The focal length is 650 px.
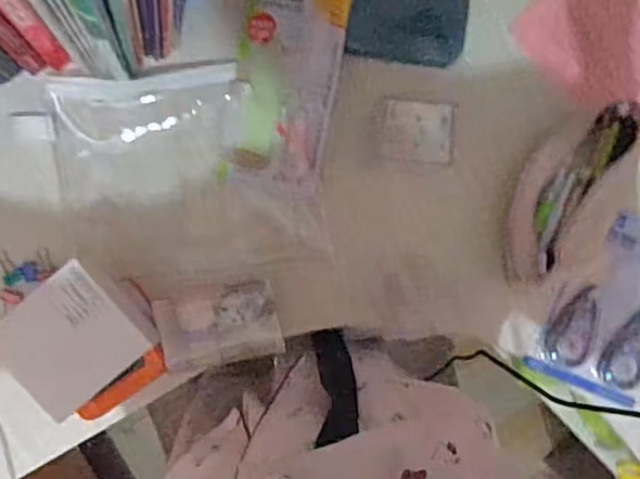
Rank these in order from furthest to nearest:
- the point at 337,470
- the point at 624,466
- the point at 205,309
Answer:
the point at 624,466
the point at 205,309
the point at 337,470

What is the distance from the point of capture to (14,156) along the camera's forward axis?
2.037ft

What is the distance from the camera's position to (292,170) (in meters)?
0.633

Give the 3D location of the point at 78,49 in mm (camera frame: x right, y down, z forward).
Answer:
(-199, -154, 567)

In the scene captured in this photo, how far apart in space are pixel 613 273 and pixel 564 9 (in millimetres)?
264

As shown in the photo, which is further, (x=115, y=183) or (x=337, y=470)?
(x=115, y=183)

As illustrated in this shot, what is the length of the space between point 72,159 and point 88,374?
218 millimetres

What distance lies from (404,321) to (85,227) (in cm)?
32.7

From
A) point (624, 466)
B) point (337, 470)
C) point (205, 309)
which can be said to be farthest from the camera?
point (624, 466)

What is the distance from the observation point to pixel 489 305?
657mm

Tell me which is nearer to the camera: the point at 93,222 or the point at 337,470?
the point at 337,470

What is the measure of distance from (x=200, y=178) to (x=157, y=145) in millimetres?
49

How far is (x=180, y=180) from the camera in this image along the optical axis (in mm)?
647

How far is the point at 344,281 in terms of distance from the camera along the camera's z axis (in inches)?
25.85

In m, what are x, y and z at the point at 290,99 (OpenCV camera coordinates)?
(-0.027, -0.126, 0.621)

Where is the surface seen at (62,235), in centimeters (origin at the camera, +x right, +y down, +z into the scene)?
(-24.5, -0.1, 63.5)

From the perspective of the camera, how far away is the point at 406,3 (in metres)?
0.625

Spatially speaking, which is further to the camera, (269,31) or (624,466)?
(624,466)

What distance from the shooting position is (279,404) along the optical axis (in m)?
0.492

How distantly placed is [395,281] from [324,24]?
0.814ft

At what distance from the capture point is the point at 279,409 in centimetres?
48.3

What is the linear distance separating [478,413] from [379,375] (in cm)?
9.4

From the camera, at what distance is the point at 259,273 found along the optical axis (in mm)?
664
